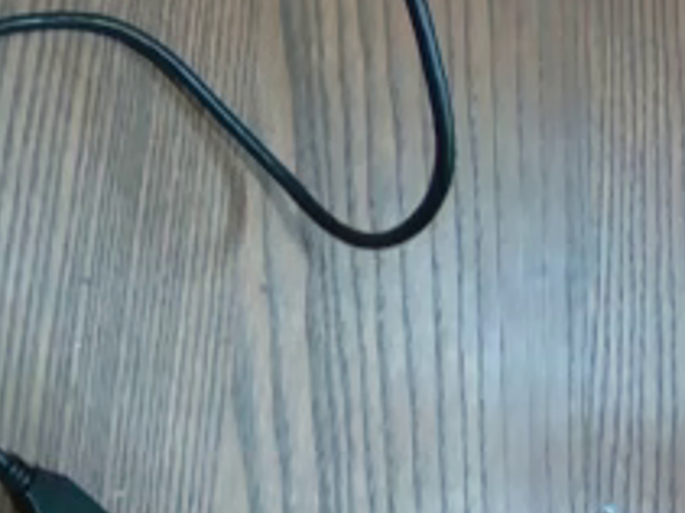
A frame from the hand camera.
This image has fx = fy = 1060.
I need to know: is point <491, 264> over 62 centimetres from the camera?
no
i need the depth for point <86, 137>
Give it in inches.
11.6 inches
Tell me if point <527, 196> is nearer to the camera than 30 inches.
yes
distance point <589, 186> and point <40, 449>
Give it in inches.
7.7 inches
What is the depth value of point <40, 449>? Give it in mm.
282 millimetres
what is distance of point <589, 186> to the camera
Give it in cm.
37.0 centimetres
